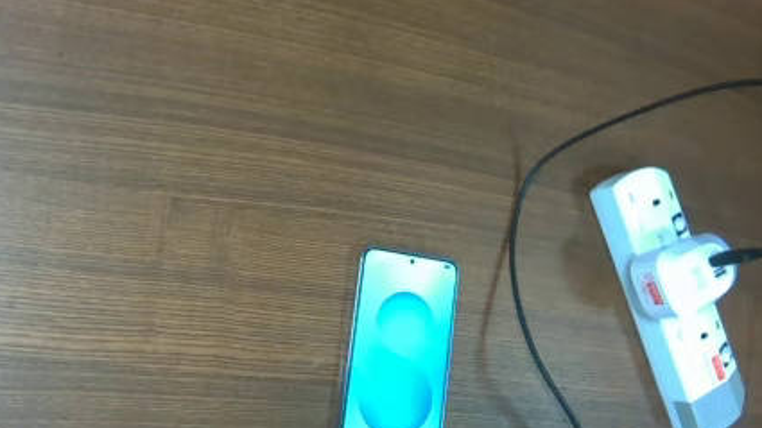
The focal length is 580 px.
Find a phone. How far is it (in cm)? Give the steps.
Location: (393, 400)
Edge pixels: (348, 359), (448, 372)
Size in the image = sqrt((448 - 348)^2 + (372 - 359)^2) = 101 px
Real size ≈ 6.9 cm
Depth = focal length * real size / size in the image = 580 * 6.9 / 101 = 39.6 cm
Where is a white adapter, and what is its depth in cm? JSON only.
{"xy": [673, 283], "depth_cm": 40.1}
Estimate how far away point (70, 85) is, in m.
0.344
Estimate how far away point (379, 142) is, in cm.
40.0
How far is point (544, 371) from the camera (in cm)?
42.3
